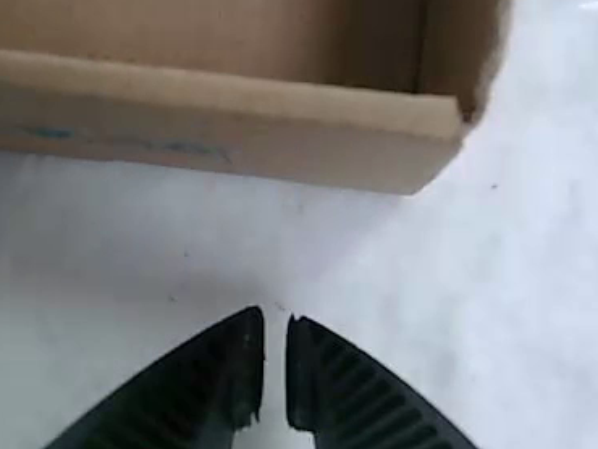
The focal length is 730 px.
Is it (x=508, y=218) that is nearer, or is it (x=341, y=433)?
(x=341, y=433)

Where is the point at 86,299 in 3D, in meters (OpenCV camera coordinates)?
(-0.048, 0.017, 0.165)

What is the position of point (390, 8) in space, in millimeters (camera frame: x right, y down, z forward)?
(22, -51, 175)

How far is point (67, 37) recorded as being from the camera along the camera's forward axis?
6.90 inches

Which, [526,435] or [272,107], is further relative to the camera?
[526,435]

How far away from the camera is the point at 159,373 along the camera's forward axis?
11.7cm

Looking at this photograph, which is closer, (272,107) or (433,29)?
(272,107)

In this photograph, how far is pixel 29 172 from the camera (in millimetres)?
170

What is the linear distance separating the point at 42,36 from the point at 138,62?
23 millimetres

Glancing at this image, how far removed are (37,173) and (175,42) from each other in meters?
0.044

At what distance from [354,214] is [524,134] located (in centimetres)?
4.4

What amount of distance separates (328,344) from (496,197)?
2.42 inches

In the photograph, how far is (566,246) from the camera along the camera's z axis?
16.6 cm

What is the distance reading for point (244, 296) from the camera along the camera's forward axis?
0.165 m

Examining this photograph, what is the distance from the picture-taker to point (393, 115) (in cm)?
10.4

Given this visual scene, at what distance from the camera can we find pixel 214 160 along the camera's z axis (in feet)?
0.498

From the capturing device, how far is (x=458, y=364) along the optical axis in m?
0.162

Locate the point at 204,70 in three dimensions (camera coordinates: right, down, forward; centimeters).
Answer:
(-2.2, -3.6, 17.4)

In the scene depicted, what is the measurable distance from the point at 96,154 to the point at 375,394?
84 millimetres

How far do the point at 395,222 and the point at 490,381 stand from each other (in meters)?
0.042

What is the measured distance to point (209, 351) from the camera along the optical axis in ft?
0.415
